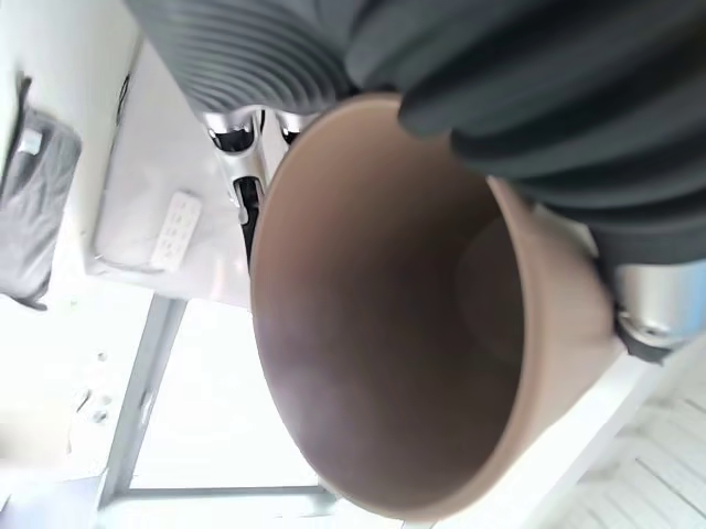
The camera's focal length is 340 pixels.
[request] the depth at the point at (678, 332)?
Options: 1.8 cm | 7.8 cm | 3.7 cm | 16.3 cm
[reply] 7.8 cm
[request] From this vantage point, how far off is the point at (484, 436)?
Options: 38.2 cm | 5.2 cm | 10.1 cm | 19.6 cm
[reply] 10.1 cm
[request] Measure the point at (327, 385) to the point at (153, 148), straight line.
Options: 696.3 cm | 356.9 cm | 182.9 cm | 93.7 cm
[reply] 93.7 cm
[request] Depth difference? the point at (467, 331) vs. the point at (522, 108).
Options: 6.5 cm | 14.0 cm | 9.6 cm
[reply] 9.6 cm
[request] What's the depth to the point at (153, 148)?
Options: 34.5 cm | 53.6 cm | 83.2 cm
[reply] 83.2 cm
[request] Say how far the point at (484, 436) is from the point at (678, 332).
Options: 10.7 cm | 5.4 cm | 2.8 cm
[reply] 5.4 cm
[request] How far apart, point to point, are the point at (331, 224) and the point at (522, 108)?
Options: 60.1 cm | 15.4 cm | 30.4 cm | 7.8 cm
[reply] 7.8 cm
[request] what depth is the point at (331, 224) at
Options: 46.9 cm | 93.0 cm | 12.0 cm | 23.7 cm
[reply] 12.0 cm
